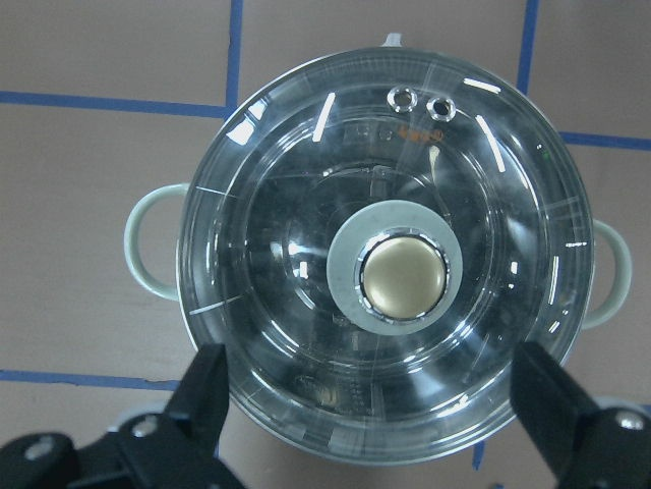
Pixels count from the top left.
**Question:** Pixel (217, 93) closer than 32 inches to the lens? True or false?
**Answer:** true

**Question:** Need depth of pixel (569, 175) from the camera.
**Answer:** 10.6 inches

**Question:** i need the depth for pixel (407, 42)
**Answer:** 15.6 inches

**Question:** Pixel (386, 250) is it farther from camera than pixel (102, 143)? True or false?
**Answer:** false

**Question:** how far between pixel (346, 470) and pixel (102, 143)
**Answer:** 14.1 inches

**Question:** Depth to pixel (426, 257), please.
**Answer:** 8.2 inches

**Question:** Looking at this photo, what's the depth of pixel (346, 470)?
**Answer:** 17.1 inches

